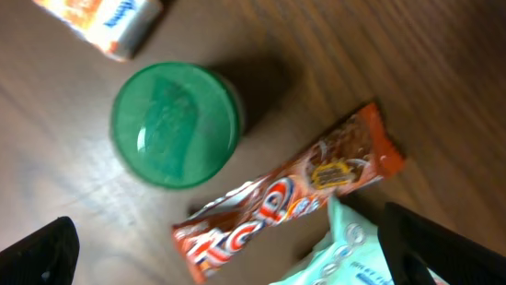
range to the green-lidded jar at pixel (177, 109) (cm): 14.3
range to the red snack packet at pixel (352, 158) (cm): 20.4
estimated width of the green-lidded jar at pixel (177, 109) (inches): 2.5
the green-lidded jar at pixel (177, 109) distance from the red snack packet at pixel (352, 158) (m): 0.130
